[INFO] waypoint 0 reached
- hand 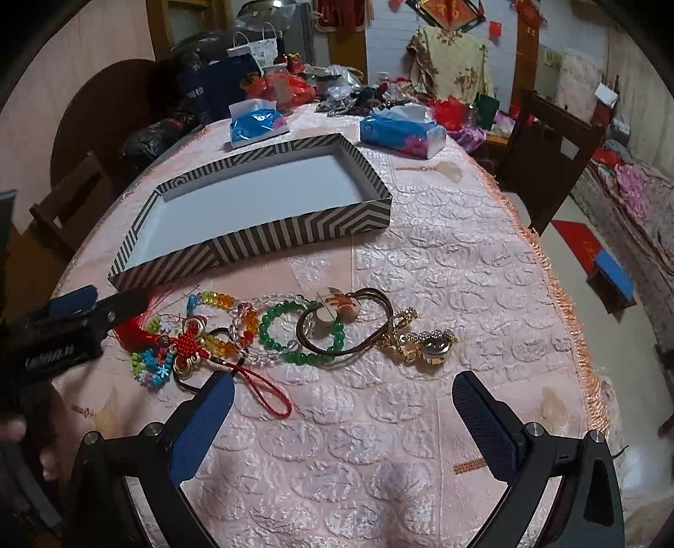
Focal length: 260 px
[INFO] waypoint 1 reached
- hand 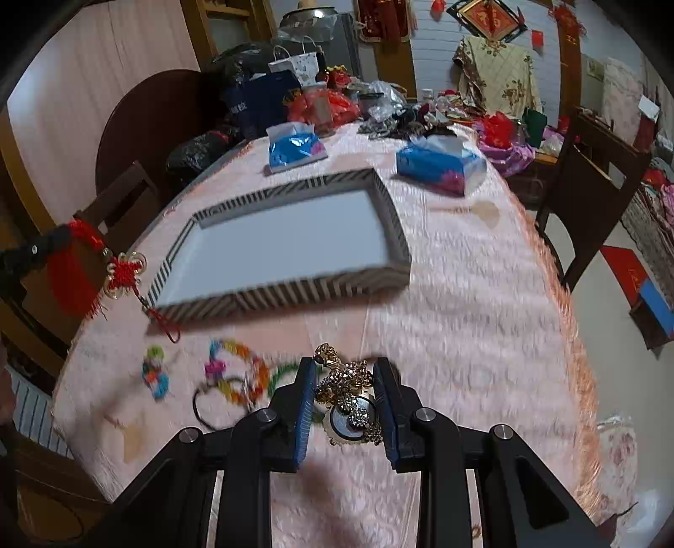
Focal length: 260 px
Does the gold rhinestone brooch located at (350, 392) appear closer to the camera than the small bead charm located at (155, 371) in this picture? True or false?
True.

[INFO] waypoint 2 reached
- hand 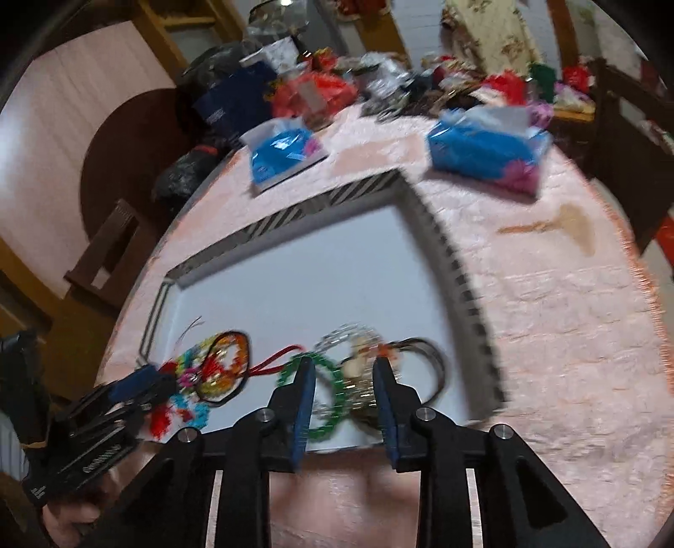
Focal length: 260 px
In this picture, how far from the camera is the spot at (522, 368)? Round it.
13 cm.

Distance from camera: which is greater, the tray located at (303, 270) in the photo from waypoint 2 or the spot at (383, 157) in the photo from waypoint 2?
The spot at (383, 157) in the photo from waypoint 2.

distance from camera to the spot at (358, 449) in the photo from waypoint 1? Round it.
17 cm.

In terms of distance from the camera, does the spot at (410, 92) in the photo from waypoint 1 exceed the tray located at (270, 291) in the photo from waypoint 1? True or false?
True.

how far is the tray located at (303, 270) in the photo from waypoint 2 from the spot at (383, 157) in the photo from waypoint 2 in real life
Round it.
21 cm.

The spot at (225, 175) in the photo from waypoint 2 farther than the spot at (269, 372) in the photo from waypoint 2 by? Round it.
39 cm.

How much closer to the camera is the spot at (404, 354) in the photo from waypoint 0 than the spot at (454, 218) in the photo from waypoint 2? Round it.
4 cm.

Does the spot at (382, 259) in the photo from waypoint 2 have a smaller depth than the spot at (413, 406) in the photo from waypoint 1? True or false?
False.

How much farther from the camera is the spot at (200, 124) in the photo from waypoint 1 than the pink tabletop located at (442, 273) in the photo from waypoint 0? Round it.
85 cm.

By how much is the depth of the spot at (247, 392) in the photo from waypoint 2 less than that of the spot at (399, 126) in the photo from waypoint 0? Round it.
16 cm.

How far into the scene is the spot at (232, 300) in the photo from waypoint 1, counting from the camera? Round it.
25 cm.

